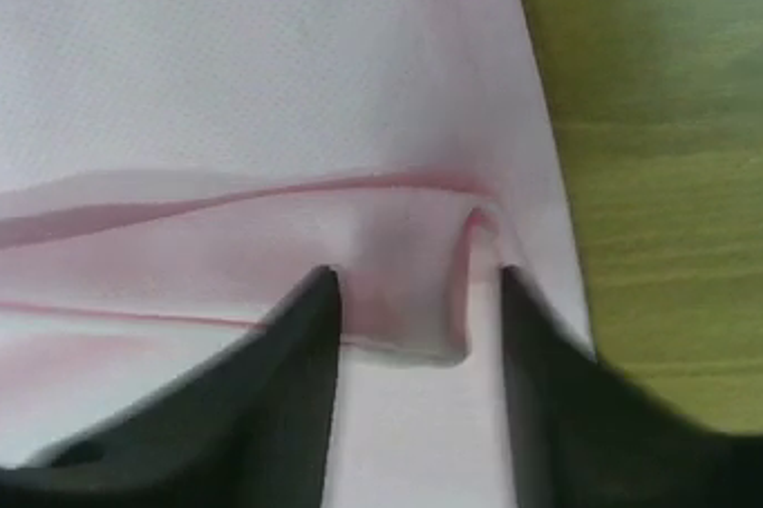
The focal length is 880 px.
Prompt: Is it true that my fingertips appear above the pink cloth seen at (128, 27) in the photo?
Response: No.

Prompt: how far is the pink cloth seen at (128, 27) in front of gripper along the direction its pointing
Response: 3.7cm more.

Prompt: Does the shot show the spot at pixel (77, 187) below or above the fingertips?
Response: The spot at pixel (77, 187) appears above the fingertips in the shot.

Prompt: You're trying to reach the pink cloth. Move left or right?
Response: Left, judging by the image.

